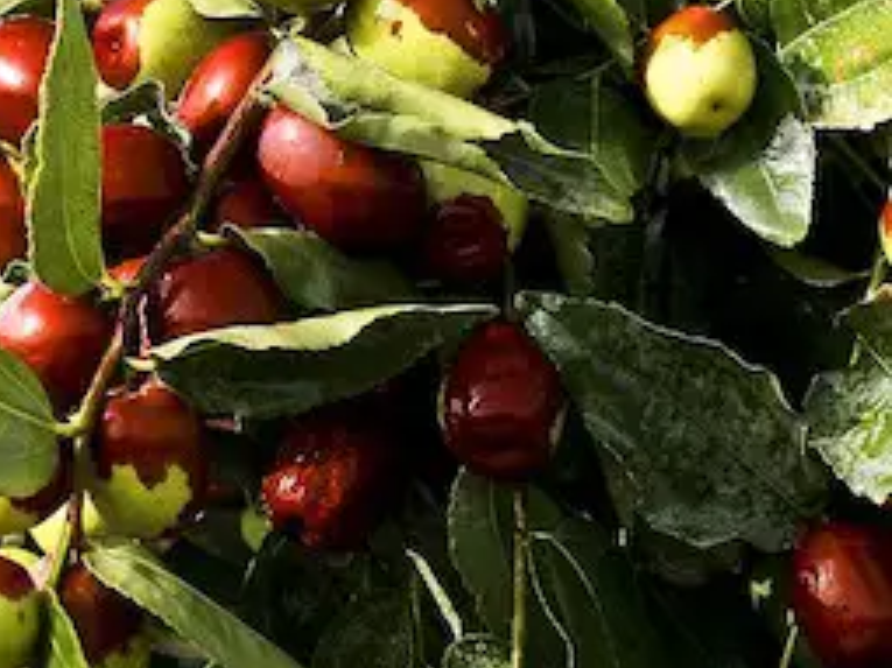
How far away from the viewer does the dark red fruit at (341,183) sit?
Approx. 86 cm

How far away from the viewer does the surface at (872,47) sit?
Approx. 88 cm

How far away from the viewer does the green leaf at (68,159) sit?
Approx. 84 cm

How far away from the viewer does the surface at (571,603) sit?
Approx. 88 cm

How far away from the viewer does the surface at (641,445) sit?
Approx. 87 cm

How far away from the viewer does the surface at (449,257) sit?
Approx. 89 cm

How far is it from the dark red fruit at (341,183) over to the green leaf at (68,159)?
Approx. 5 cm

